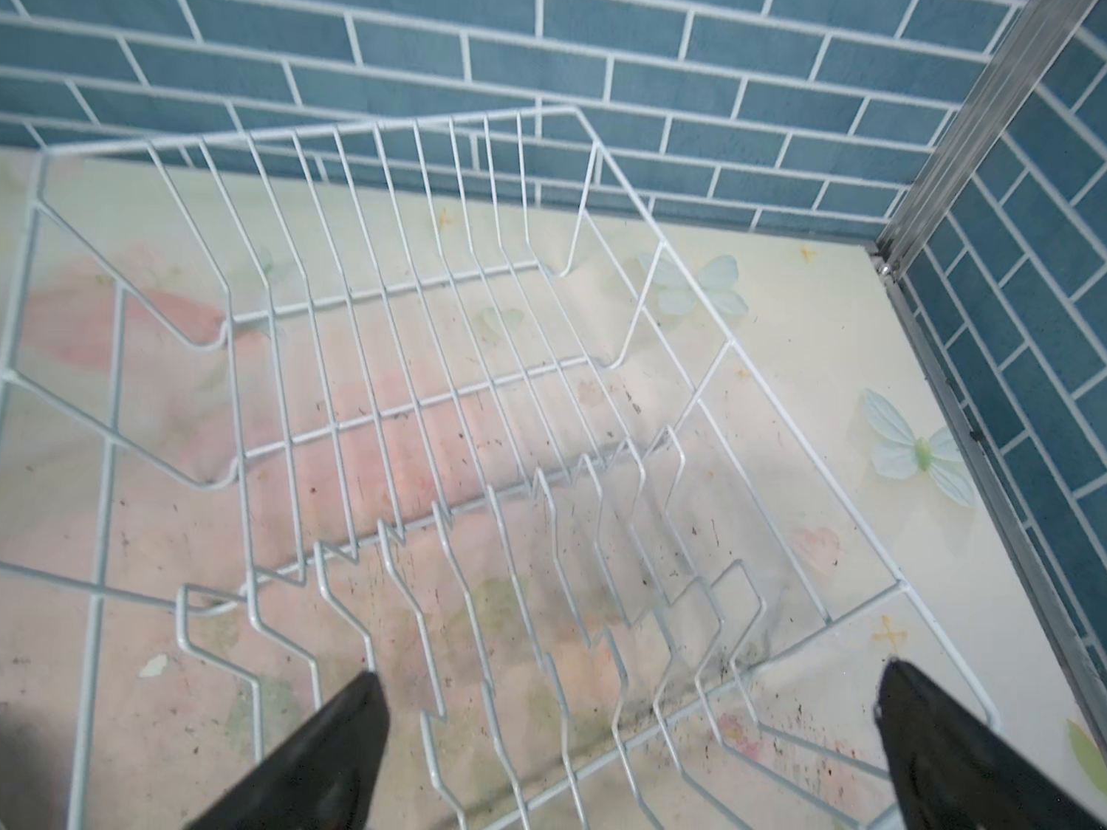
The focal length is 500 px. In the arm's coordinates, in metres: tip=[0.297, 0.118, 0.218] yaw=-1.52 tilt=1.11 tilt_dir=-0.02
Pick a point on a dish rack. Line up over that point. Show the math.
Dish rack: at (538, 447)
Where the gripper would land: (570, 766)
Gap right in the picture ~ -0.032 m
Gap up in the picture ~ 0.180 m
Picture right, in the arm's axes = (cos(yaw), sin(yaw)) = (cos(-1.52), sin(-1.52)) = (0.051, -0.999)
Picture up, in the arm's axes = (-sin(yaw), cos(yaw)) = (0.999, 0.051)
Move = gap right * picture right + gap up * picture up = -0.032 * (0.051, -0.999) + 0.180 * (0.999, 0.051) = (0.178, 0.041) m
New position = tip + move = (0.297, 0.118) + (0.178, 0.041) = (0.475, 0.159) m
Length of the move = sqrt(0.178**2 + 0.041**2) = 0.183 m
Lined up before moving (within 0.02 m)? 0.183 >= 0.02, so no
